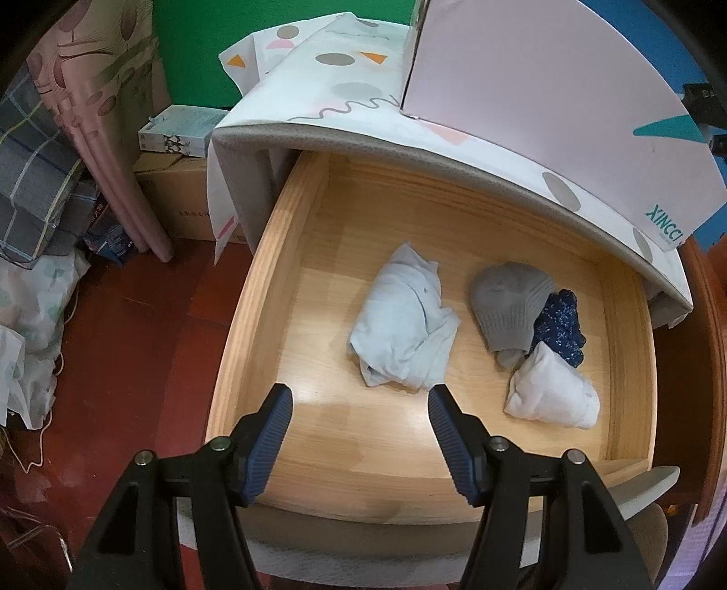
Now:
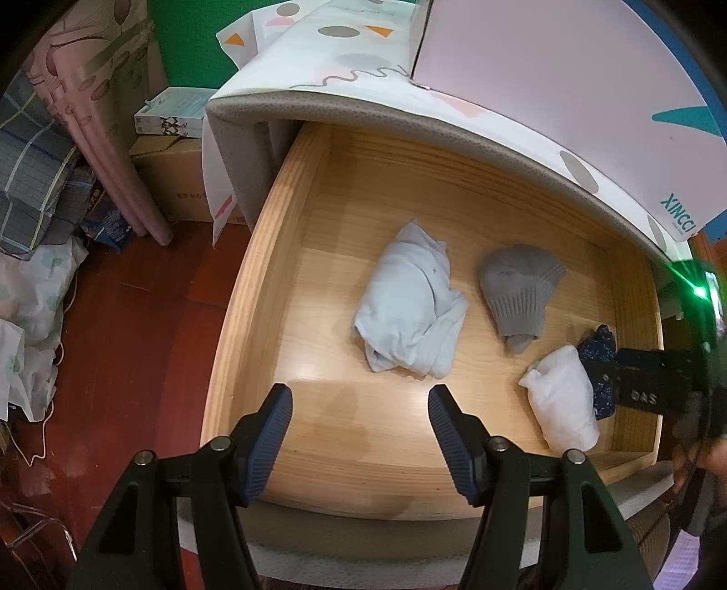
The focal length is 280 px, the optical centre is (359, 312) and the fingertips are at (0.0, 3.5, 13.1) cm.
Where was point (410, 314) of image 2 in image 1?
[403, 330]
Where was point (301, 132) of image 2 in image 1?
[299, 158]
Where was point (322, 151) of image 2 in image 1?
[321, 176]
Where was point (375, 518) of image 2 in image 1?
[369, 522]
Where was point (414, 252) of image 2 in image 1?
[407, 272]
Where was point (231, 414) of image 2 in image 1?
[234, 421]
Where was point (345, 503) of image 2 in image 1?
[342, 507]
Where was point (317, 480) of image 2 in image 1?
[314, 486]
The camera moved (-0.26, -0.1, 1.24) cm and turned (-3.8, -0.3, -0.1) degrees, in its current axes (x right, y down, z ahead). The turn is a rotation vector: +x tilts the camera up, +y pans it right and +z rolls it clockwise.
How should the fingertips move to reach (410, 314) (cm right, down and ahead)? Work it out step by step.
In image 1: (403, 330)
Lens distortion: small
Corrected for the turn = (403, 330) rotated by (3.8, 0.3, 0.1) degrees = (404, 311)
Shift in x = 404 - 410 = -6 px, too small to triangulate
Estimated depth: about 18.4 cm
Right of the camera = (x - centre x) * depth / focal length = (410 - 359) * 18.4 / 280 = 3.4 cm
Down from the camera = (y - centre y) * depth / focal length = (314 - 312) * 18.4 / 280 = 0.1 cm
From the fingertips = (right, down, depth) - fingertips = (3.4, 0.1, 18.4) - (0.0, 3.5, 13.1) = (3.4, -3.4, 5.3) cm
Is that point where the fingertips would close? no
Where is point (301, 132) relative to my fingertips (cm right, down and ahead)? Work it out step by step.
In image 1: (299, 158)
Lens distortion: too large to triangulate
Estimated depth: about 18.0 cm
Right of the camera: about -4.5 cm
Down from the camera: about -13.9 cm
From the fingertips = (right, down, depth) - fingertips = (-4.5, -13.9, 18.0) - (0.0, 3.5, 13.1) = (-4.5, -17.4, 4.9) cm
Is that point where the fingertips would close? no
